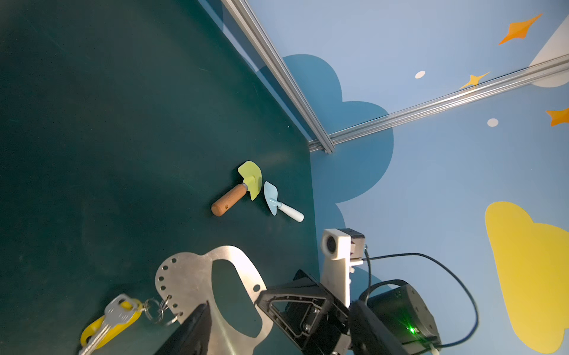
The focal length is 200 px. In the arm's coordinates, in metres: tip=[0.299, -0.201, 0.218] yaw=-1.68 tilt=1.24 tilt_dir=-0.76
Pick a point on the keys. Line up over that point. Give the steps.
Keys: pixel (113, 316)
Where the gripper would land: (89, 300)
Offset right in the picture ≈ 0.021 m
Offset up in the picture ≈ -0.016 m
Picture right, in the arm's axes = (cos(yaw), sin(yaw)) = (cos(-1.68), sin(-1.68)) = (-0.109, -0.994)
Picture up, in the arm's axes = (-sin(yaw), cos(yaw)) = (0.994, -0.109)
Move = offset right × picture right + offset up × picture up = 0.021 × (-0.109, -0.994) + (-0.016) × (0.994, -0.109) = (-0.018, -0.019) m
Goal = tip + move = (0.299, -0.201) + (-0.018, -0.019) = (0.281, -0.220) m
Distance to move = √((-0.018)² + (-0.019)²) = 0.026 m
Lined up to begin with (within 0.02 m)? 0.026 ≥ 0.02, so no
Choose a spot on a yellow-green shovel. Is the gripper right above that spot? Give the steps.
Yellow-green shovel: pixel (249, 180)
Where the gripper would land: (89, 300)
Offset right in the picture ≈ 0.193 m
Offset up in the picture ≈ 0.192 m
Picture right, in the arm's axes = (cos(yaw), sin(yaw)) = (cos(-1.68), sin(-1.68)) = (-0.109, -0.994)
Picture up, in the arm's axes = (-sin(yaw), cos(yaw)) = (0.994, -0.109)
Move = offset right × picture right + offset up × picture up = 0.193 × (-0.109, -0.994) + 0.192 × (0.994, -0.109) = (0.170, -0.213) m
Goal = tip + move = (0.299, -0.201) + (0.170, -0.213) = (0.469, -0.414) m
Distance to move = √(0.170² + (-0.213)²) = 0.273 m
Lined up (within 0.02 m)? 0.273 ≥ 0.02, so no
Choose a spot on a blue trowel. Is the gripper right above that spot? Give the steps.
Blue trowel: pixel (273, 198)
Where the gripper would land: (89, 300)
Offset right in the picture ≈ 0.300 m
Offset up in the picture ≈ 0.193 m
Picture right, in the arm's axes = (cos(yaw), sin(yaw)) = (cos(-1.68), sin(-1.68)) = (-0.109, -0.994)
Picture up, in the arm's axes = (-sin(yaw), cos(yaw)) = (0.994, -0.109)
Move = offset right × picture right + offset up × picture up = 0.300 × (-0.109, -0.994) + 0.193 × (0.994, -0.109) = (0.159, -0.319) m
Goal = tip + move = (0.299, -0.201) + (0.159, -0.319) = (0.458, -0.520) m
Distance to move = √(0.159² + (-0.319)²) = 0.356 m
Lined up (within 0.02 m)? 0.356 ≥ 0.02, so no
